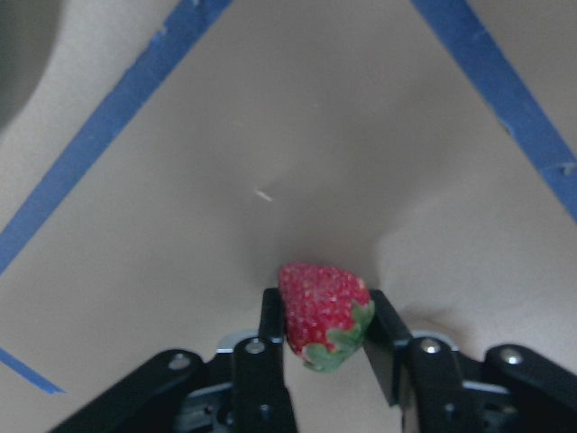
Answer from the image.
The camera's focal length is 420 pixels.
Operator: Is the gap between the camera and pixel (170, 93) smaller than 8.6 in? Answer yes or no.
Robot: yes
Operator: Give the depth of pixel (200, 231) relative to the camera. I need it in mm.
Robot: 149 mm
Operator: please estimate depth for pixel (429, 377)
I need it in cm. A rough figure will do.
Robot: 10 cm
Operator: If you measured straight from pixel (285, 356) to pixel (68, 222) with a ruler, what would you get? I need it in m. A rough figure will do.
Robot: 0.10 m
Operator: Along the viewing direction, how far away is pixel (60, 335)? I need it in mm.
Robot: 191 mm
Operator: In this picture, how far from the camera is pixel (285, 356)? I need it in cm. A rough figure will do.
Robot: 17 cm
